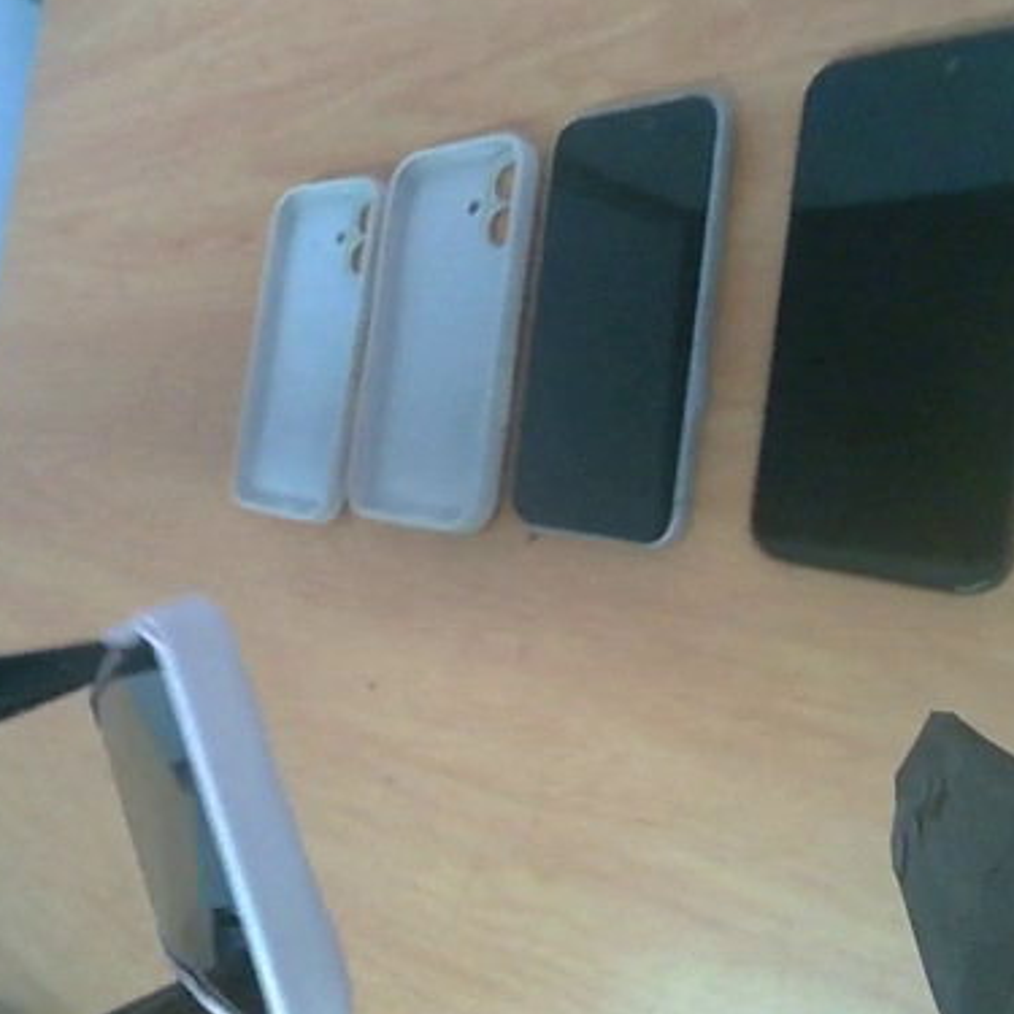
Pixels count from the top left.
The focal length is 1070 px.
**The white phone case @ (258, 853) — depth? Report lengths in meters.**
approximately 0.176 m

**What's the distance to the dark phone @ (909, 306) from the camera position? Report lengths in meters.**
approximately 0.282 m

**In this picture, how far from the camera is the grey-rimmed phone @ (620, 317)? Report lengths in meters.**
approximately 0.352 m

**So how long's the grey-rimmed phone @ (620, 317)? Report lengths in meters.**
approximately 0.146 m

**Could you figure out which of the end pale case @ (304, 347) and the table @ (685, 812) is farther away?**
the end pale case

